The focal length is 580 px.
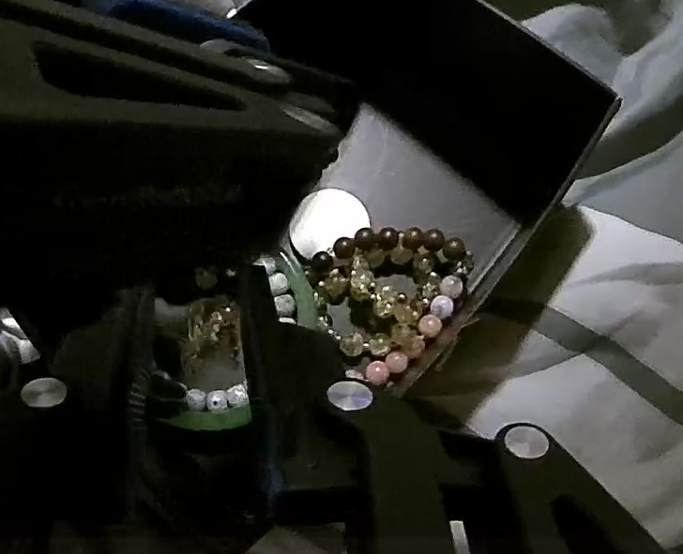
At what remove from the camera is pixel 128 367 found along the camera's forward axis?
8.8 centimetres

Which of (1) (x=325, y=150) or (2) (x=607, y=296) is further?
(2) (x=607, y=296)

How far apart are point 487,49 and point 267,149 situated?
146 mm

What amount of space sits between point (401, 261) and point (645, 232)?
93 mm

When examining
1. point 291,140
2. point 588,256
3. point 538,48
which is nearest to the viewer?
point 291,140

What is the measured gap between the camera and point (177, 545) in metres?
0.162

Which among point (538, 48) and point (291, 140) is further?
point (538, 48)

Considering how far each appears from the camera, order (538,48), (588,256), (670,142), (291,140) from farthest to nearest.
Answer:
(670,142) → (588,256) → (538,48) → (291,140)

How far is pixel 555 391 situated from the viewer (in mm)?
190

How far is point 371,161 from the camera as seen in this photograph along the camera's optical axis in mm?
224

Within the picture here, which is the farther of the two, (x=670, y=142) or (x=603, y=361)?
(x=670, y=142)

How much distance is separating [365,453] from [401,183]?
15.8 cm

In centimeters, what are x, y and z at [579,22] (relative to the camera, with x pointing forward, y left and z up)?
(22.2, -11.0, 10.2)

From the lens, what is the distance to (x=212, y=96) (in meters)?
0.066

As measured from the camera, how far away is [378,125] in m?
0.230

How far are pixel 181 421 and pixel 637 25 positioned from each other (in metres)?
0.249

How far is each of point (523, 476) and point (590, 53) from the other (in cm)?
21.2

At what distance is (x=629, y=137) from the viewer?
0.220 metres

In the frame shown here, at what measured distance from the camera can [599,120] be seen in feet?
0.541

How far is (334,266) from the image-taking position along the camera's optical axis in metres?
0.203

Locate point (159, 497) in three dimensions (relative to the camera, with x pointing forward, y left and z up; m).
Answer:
(0.168, 0.052, -0.072)

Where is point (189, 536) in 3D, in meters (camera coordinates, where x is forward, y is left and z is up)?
(0.166, 0.042, -0.084)

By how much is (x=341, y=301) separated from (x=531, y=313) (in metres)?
0.067
